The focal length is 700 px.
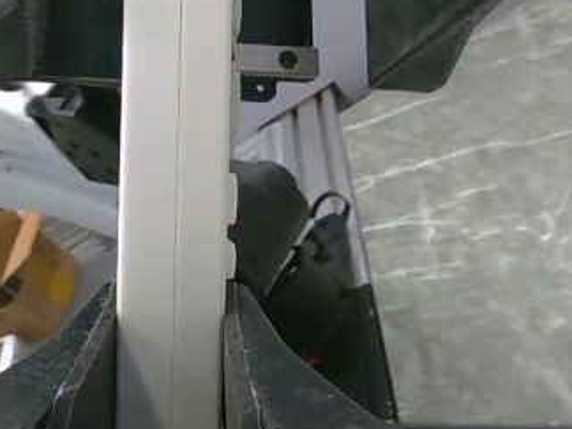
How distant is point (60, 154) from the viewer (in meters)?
0.407

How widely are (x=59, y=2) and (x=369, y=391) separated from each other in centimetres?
32.6

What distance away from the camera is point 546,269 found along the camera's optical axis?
437 mm

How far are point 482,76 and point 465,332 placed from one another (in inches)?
9.73

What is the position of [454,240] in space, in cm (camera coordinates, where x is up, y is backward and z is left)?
(-1.8, -49.4, -11.4)

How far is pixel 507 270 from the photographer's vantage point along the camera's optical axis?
45.2 centimetres

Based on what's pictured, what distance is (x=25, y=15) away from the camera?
0.162m

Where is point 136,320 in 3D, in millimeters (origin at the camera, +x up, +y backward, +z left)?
(-18, -118, 26)

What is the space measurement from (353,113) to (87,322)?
0.577 meters

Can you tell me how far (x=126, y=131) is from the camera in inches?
4.69

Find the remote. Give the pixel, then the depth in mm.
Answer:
[175, 143], 120 mm

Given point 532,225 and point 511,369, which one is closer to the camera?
point 511,369

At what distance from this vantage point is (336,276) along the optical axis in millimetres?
519

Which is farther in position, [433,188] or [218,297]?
[433,188]

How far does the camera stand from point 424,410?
0.420 meters

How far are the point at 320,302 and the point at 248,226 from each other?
0.094 meters

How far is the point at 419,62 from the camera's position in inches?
7.19

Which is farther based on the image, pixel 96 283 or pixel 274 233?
pixel 96 283
